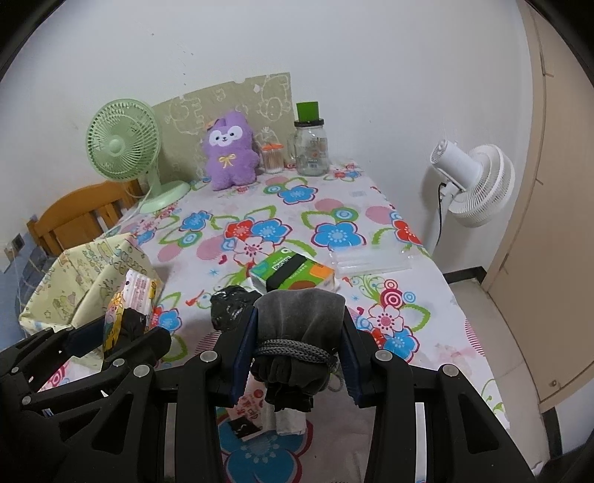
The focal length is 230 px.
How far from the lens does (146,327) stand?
117mm

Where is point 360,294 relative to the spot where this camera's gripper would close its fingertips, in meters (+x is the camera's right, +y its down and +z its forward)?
(0.074, 0.009, 0.124)

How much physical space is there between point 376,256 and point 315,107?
37.7 centimetres

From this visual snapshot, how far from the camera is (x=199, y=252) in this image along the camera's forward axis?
35.0 cm

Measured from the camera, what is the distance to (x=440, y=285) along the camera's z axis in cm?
24.3

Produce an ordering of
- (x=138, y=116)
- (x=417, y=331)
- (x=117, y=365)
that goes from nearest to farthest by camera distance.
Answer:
(x=117, y=365), (x=417, y=331), (x=138, y=116)

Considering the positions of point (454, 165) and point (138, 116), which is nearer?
point (138, 116)

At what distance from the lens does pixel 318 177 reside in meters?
0.541

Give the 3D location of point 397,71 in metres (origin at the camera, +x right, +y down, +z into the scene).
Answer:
(0.306, -0.544, 0.466)

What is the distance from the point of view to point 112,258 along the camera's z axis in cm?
19.5

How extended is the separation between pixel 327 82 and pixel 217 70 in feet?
1.035

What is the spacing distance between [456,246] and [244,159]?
1.005 metres

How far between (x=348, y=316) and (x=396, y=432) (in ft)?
0.211

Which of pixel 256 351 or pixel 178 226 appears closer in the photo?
pixel 256 351

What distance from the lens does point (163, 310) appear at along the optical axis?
260 millimetres

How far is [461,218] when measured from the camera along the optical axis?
550mm

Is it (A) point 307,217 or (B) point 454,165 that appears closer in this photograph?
(A) point 307,217

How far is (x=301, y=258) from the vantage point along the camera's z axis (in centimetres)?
23.5

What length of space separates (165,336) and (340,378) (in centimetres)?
14.7

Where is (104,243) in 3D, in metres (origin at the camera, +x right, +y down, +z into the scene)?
(-0.265, -0.015, 0.236)

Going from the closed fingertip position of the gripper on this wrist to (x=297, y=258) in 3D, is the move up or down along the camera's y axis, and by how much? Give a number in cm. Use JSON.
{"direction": "up", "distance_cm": 3.3}

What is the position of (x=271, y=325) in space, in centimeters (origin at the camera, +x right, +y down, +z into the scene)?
(-1.1, 3.2, 10.0)

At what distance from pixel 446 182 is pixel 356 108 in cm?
34.8

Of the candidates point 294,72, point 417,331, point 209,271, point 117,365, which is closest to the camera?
point 117,365

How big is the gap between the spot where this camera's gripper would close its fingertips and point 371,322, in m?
0.126

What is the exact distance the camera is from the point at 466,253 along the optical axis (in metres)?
0.948

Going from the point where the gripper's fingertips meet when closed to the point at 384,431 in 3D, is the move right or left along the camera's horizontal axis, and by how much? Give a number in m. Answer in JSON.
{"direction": "right", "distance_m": 0.022}
